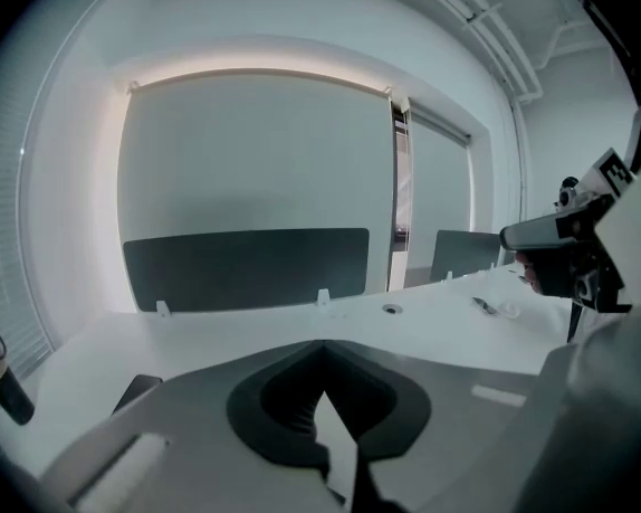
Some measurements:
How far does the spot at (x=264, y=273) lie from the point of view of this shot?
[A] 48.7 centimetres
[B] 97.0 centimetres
A
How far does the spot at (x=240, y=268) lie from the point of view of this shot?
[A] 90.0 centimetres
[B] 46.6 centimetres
B
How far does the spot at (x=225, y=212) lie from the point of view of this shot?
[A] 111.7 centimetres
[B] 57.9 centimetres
B
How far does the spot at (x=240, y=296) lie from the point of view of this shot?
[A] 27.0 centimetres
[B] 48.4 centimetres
B
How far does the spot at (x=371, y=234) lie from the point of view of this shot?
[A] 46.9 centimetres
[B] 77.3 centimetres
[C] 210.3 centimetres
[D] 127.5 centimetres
B
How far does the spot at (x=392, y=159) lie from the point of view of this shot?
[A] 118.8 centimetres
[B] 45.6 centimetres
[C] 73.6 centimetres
C
